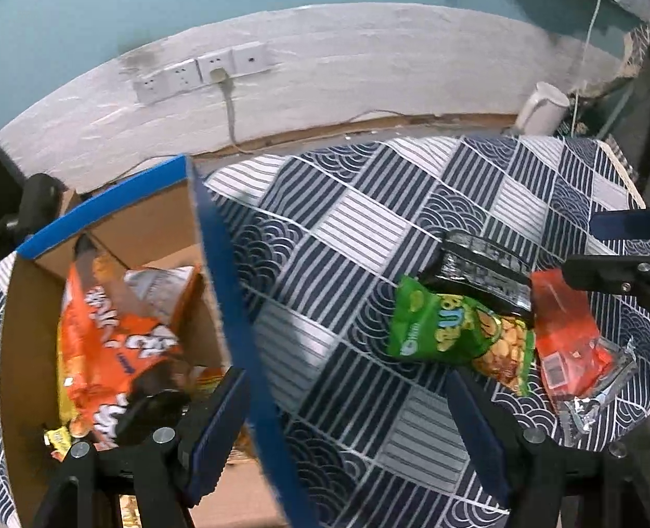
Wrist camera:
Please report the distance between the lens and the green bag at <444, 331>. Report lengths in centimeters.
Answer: In camera coordinates, the green bag at <444, 331> has a depth of 23 cm.
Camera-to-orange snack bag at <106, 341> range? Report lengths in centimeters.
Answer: Measured from the camera, the orange snack bag at <106, 341> is 16 cm away.
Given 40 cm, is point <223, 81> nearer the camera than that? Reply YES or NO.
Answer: NO
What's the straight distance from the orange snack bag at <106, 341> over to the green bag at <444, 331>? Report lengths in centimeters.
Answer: The real-world distance between the orange snack bag at <106, 341> and the green bag at <444, 331> is approximately 24 cm.
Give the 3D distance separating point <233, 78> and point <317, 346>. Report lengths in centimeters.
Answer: The vector from point <233, 78> to point <317, 346> has a length of 71 cm.
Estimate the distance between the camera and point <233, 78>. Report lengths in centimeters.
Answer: Measured from the camera, point <233, 78> is 67 cm away.
